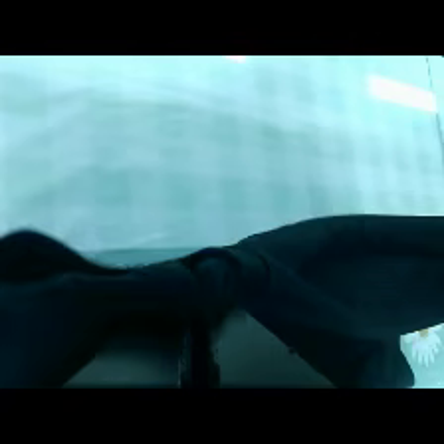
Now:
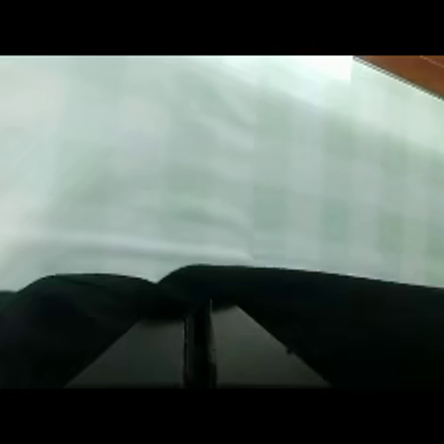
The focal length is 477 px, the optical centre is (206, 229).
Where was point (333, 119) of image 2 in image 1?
out of view
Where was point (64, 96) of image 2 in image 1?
out of view
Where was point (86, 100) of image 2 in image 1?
out of view
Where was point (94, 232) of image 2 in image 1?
out of view
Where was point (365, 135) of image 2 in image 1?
out of view
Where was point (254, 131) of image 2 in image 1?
out of view
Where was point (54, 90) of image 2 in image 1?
out of view
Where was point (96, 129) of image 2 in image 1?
out of view
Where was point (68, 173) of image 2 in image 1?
out of view
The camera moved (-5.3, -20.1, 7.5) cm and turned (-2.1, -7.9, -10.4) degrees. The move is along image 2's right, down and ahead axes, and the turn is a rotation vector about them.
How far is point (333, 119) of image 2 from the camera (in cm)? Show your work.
Same point in image 1: out of view, so can't triangulate
Depth by eye ≈ 45.0 cm
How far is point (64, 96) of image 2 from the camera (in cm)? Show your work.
Same point in image 1: out of view, so can't triangulate
Depth by eye ≈ 31.8 cm
